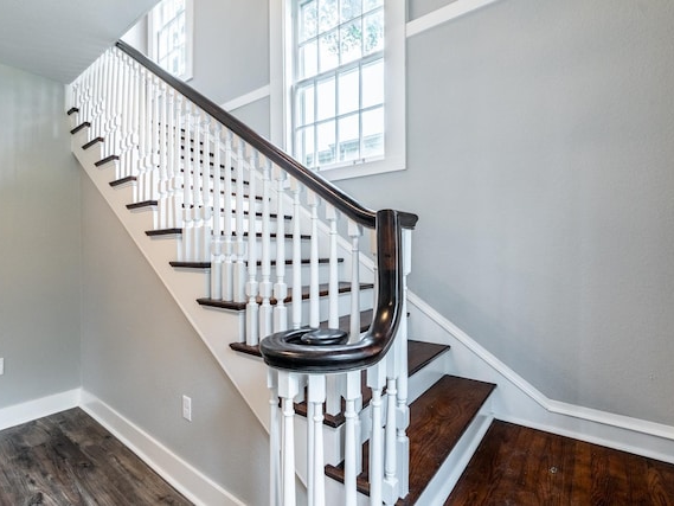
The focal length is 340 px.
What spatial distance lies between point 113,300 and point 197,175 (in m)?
1.28

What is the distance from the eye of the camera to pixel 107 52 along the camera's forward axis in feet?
7.80

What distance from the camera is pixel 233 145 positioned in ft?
5.33

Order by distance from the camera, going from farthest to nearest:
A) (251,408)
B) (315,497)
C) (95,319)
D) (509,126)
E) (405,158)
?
1. (95,319)
2. (405,158)
3. (509,126)
4. (251,408)
5. (315,497)

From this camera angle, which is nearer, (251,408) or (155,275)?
(251,408)

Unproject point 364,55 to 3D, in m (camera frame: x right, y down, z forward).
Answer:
(0.19, -1.38, 2.40)

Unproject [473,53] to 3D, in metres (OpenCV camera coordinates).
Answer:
(0.77, -1.13, 1.94)

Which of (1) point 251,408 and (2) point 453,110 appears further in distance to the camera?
(2) point 453,110

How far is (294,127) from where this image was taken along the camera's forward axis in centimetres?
280

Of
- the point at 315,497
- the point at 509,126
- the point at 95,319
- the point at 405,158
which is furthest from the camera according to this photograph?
the point at 95,319

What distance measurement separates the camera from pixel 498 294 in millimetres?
1895

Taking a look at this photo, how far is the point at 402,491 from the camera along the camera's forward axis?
1.06 m

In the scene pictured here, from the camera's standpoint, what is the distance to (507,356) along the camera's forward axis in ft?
6.13

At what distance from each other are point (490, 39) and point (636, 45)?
66 centimetres

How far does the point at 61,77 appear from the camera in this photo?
2.56m

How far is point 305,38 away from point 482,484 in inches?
122

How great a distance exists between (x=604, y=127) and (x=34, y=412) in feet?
12.8

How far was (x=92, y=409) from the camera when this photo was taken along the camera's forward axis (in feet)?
8.38

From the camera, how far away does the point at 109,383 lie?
2412mm

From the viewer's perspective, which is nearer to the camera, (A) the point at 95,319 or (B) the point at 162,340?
(B) the point at 162,340

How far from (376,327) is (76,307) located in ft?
9.11

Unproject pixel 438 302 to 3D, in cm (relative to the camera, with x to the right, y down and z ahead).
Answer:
(62, 30, 209)

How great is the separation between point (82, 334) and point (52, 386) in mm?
397
